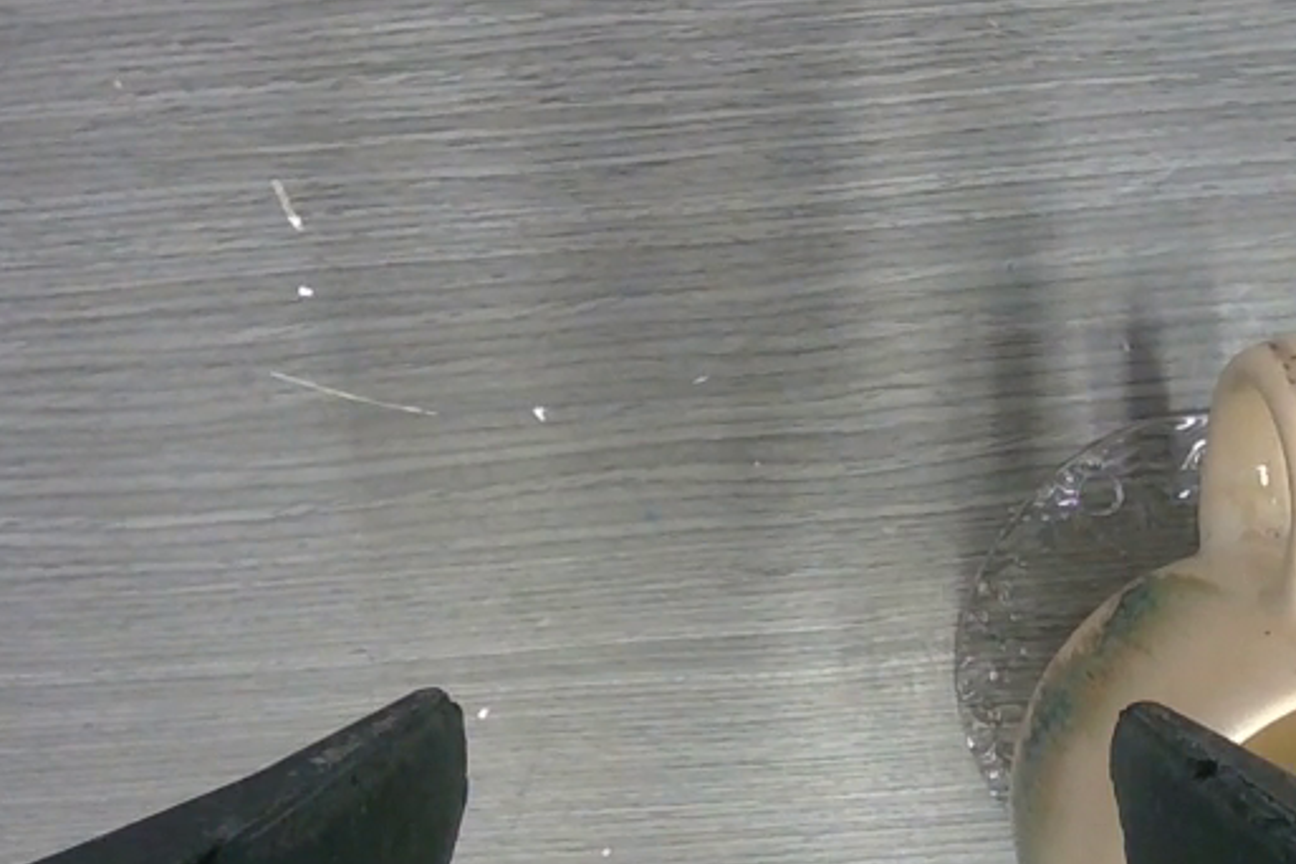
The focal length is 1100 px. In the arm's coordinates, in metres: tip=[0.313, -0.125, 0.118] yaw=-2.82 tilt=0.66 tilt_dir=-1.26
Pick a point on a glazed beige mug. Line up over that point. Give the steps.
Glazed beige mug: at (1289, 637)
Where the gripper would land: (788, 571)
Gap right in the picture ≈ 0.079 m
Gap up in the picture ≈ 0.005 m (measured parallel to the ground, though from here the point appears below the landing spot)
Picture right, in the arm's axes = (cos(yaw), sin(yaw)) = (cos(-2.82), sin(-2.82)) = (-0.949, -0.316)
Picture up, in the arm's axes = (-sin(yaw), cos(yaw)) = (0.316, -0.949)
Move = gap right × picture right + gap up × picture up = 0.079 × (-0.949, -0.316) + 0.005 × (0.316, -0.949) = (-0.073, -0.030) m
Target = tip + move = (0.313, -0.125) + (-0.073, -0.030) = (0.240, -0.155) m
Distance to move = √((-0.073)² + (-0.030)²) = 0.079 m
Lined up to begin with (within 0.02 m)? 0.079 ≥ 0.02, so no
